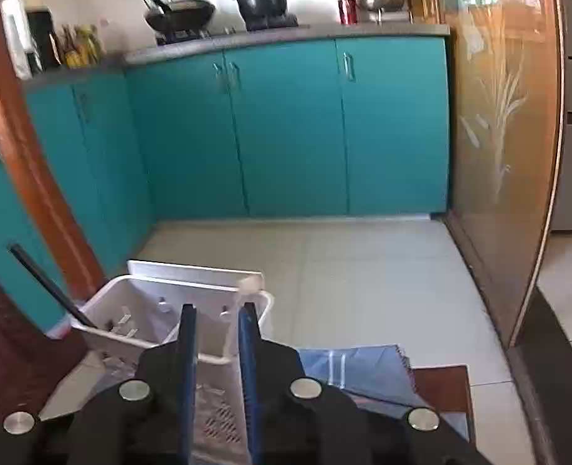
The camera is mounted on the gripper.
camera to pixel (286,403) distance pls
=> 7.9cm.
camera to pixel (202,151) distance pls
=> 150.0cm.
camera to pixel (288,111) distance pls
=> 140.0cm.
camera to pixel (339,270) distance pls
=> 132.2cm.
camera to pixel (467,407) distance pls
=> 31.6cm.
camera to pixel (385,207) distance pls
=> 154.6cm.
